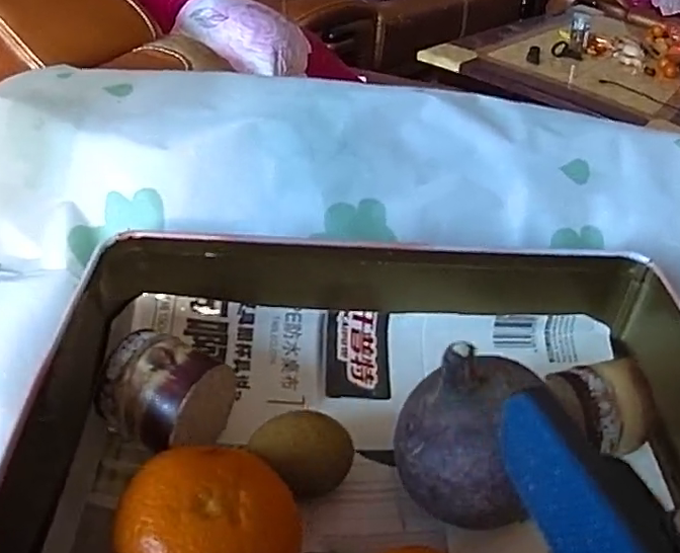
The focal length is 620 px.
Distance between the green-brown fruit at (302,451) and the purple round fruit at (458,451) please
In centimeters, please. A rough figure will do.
~4 cm
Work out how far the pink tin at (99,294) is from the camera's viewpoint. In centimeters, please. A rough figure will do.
~19 cm
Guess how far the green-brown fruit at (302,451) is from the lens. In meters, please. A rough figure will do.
~0.17 m
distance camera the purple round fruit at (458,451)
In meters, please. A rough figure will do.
~0.15 m
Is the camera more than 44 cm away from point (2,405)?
No
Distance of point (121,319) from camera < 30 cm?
Yes
